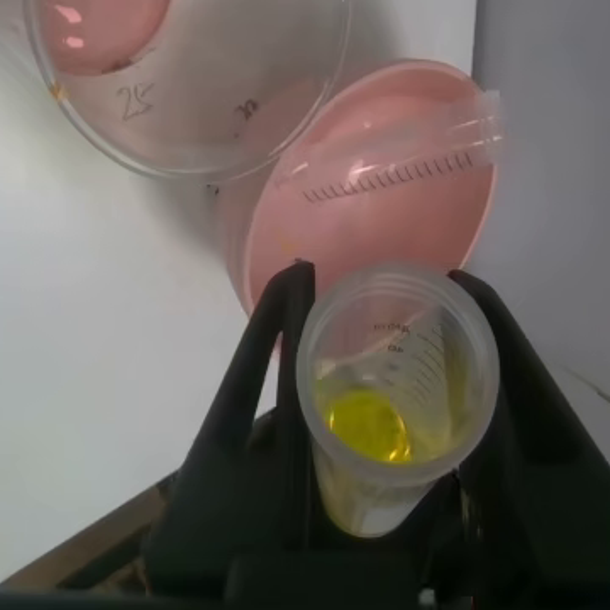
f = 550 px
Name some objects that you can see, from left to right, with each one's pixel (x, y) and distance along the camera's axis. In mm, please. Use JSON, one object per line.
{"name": "pink plastic cup", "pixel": [97, 38], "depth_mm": 205}
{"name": "pink plastic cup", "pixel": [436, 224], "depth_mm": 311}

